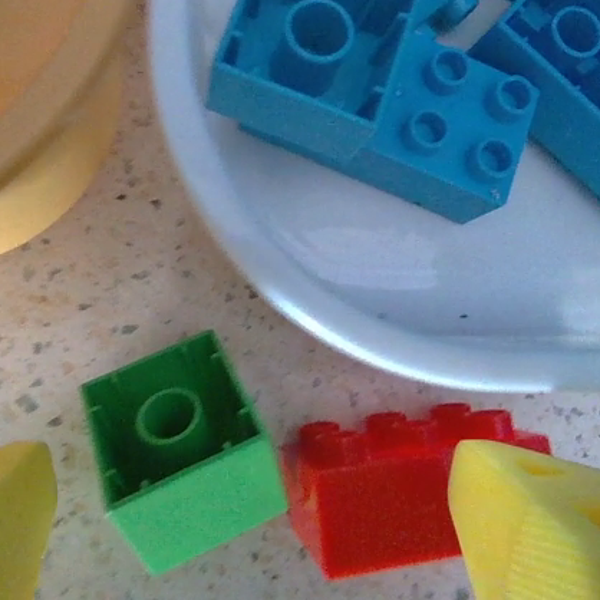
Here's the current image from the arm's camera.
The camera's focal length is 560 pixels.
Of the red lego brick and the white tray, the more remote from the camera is the white tray.
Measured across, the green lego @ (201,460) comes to 3.0 centimetres.
